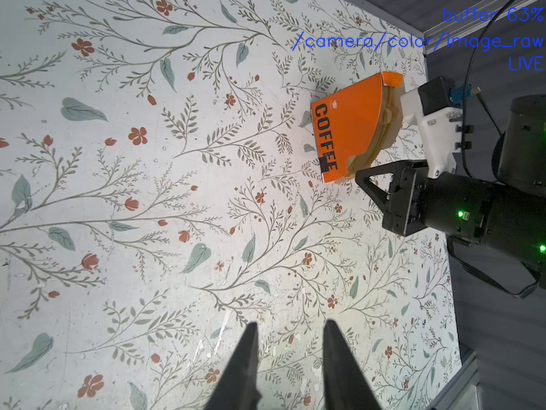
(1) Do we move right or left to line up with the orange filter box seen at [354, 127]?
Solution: Right.
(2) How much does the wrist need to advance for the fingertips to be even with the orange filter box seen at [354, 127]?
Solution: 275 millimetres.
